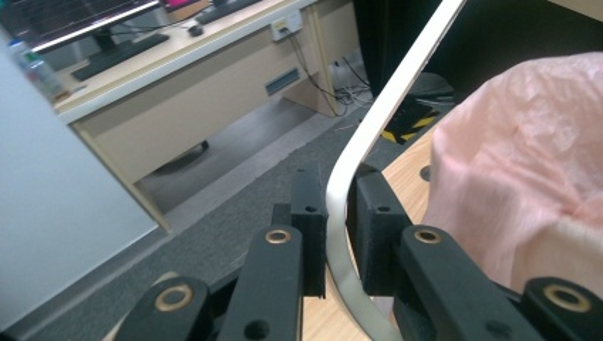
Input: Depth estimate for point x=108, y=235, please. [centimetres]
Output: 137.4
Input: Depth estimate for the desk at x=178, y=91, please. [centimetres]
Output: 132.5
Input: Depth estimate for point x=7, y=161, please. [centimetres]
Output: 105.0
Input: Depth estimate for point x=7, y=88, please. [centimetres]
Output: 98.2
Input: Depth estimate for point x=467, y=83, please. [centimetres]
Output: 158.2
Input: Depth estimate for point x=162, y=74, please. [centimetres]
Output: 123.3
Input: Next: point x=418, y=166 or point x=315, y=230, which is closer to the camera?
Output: point x=315, y=230
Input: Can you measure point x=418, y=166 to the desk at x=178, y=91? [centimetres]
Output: 109.3
